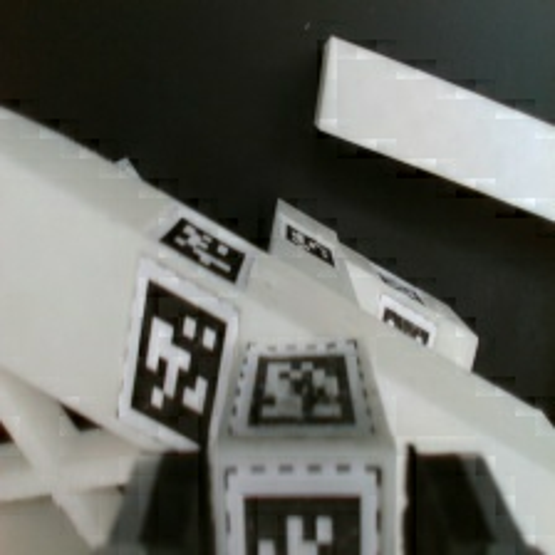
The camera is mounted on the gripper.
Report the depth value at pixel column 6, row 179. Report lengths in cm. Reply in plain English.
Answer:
Looking through the camera, pixel column 6, row 179 is about 8.9 cm away.
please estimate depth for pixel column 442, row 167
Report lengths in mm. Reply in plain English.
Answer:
The depth of pixel column 442, row 167 is 156 mm.
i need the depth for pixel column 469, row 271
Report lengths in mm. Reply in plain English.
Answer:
Relative to the camera, pixel column 469, row 271 sits at a depth of 194 mm.
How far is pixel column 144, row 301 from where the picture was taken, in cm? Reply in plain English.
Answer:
Pixel column 144, row 301 appears at a camera distance of 9.1 cm.
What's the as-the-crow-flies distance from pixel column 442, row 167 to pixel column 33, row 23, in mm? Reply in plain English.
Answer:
From pixel column 442, row 167 to pixel column 33, row 23 it is 186 mm.
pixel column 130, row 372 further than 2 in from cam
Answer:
yes
